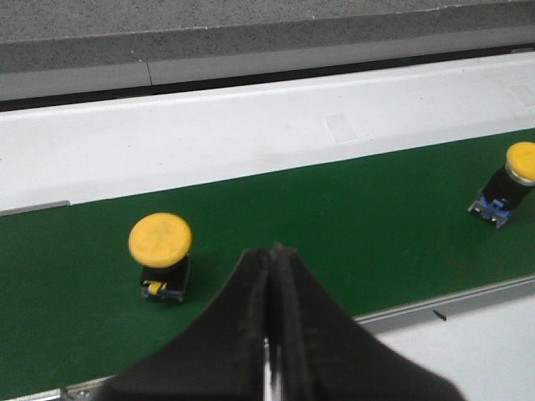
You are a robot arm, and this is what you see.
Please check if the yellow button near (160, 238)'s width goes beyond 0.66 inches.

Yes.

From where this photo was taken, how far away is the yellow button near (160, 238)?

Depth: 26.4 centimeters.

